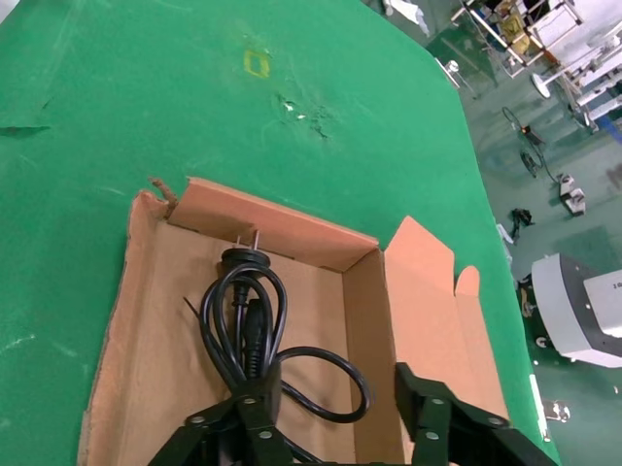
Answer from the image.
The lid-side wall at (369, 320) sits 33.2 centimetres from the camera.
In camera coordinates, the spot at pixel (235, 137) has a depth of 37.1 centimetres.
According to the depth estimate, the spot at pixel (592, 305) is 195.4 centimetres from the camera.
